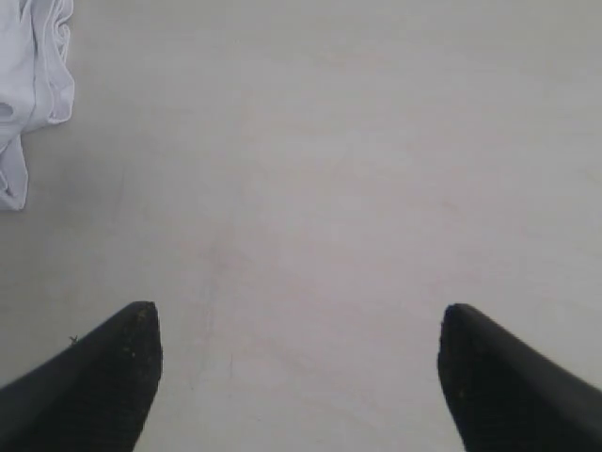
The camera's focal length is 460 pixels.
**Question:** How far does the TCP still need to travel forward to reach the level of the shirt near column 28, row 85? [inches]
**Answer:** 10.9 inches ahead.

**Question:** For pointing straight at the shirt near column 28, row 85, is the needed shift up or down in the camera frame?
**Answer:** It's up.

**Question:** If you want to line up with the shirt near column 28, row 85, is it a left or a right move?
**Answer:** Pretty sure it's left.

